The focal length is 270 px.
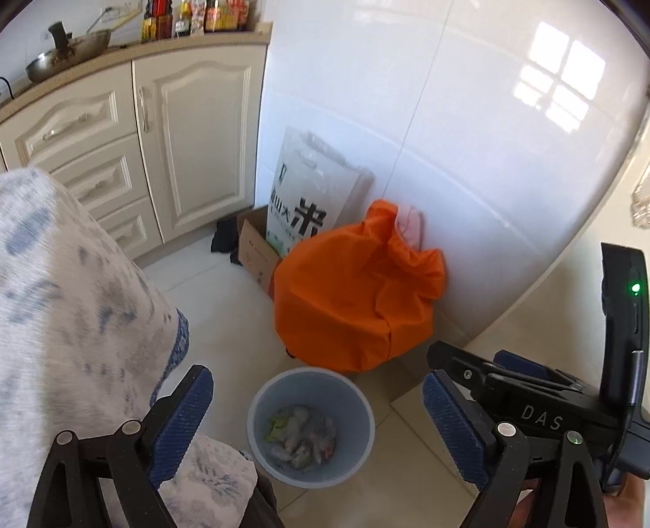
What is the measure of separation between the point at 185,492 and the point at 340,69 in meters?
0.751

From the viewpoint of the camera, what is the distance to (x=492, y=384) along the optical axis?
0.324ft

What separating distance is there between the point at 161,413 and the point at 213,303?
86.3cm

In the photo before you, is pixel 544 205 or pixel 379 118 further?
pixel 379 118

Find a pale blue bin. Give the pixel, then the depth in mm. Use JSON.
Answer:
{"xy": [262, 397], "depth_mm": 475}

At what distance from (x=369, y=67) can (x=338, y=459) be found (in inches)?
33.62

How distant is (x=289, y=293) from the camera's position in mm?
523

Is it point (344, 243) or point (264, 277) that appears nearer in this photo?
point (344, 243)

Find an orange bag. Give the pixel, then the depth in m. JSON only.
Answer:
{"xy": [351, 295], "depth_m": 0.556}

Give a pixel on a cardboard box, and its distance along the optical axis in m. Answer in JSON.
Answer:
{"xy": [256, 250], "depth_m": 0.854}

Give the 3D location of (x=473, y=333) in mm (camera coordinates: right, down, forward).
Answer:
(353, 156, 576)

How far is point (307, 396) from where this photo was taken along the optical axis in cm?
60.0

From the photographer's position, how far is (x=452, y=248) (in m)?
0.544

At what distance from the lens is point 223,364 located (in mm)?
736

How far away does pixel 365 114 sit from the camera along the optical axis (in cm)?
55.7

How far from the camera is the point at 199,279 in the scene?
911 millimetres

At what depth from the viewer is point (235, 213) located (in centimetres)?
106.6

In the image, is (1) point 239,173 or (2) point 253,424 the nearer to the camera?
(2) point 253,424

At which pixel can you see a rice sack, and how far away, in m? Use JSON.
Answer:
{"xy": [311, 193], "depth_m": 0.640}

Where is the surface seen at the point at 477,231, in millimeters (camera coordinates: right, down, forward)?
(299, -70, 483)

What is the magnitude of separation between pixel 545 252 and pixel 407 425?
60.1 cm
